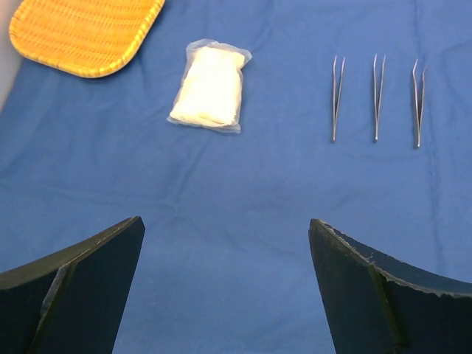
[request] Say how far the tool tip is from the gauze pack. A rough figure will do. Tell me briefly.
[reply] 235 millimetres away.
